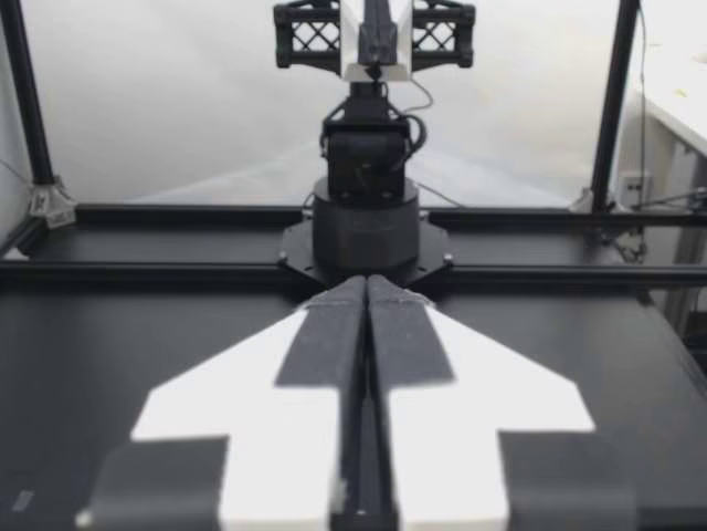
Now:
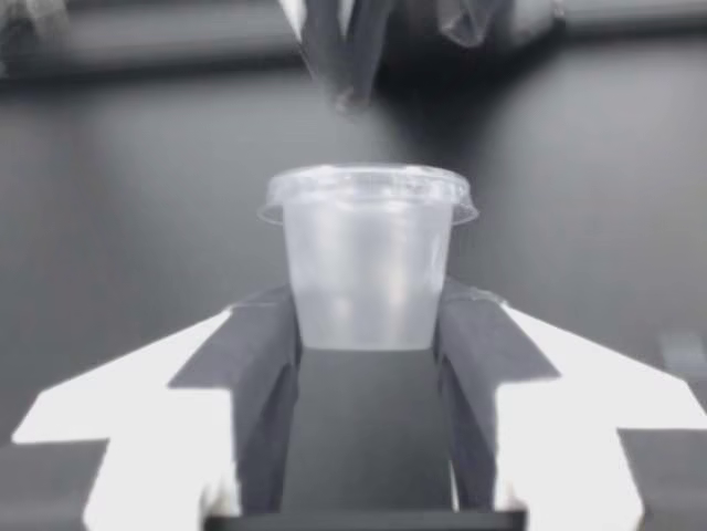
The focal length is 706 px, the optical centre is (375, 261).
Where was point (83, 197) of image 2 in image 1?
[96, 354]
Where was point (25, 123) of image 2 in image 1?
[45, 290]
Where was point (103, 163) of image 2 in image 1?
[110, 328]
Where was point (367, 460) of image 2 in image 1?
out of view
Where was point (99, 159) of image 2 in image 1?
[107, 325]
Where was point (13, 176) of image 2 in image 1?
[39, 333]
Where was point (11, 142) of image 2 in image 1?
[34, 304]
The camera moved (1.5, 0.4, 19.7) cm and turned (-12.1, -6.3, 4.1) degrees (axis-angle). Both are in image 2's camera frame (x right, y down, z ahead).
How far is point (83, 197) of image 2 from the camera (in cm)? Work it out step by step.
Match in image 1: (96, 354)
Lens distortion: small
With the camera's turn undone = (96, 354) rotated by (12.1, 6.3, -4.1) degrees = (186, 220)
Shift in x = 186 - 83 = 103 px
Pixels from centre = 186 - 375 = -189 px
Depth = (focal length × move right - pixels from centre × move ahead) / shift = (706 × 1.5 - (-189) × 19.7) / 103 = (1059 - (-3723.3)) / 103 = 4782.3 / 103 = 46.4 cm
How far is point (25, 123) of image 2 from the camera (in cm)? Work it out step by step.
Match in image 1: (45, 290)
Lens distortion: small
With the camera's turn undone = (45, 290) rotated by (12.1, 6.3, -4.1) degrees = (130, 162)
Shift in x = 130 - 25 = 105 px
Pixels from centre = 130 - 375 = -245 px
Depth = (focal length × move right - pixels from centre × move ahead) / shift = (706 × 1.5 - (-245) × 19.7) / 105 = (1059 - (-4826.5)) / 105 = 5885.5 / 105 = 56.1 cm
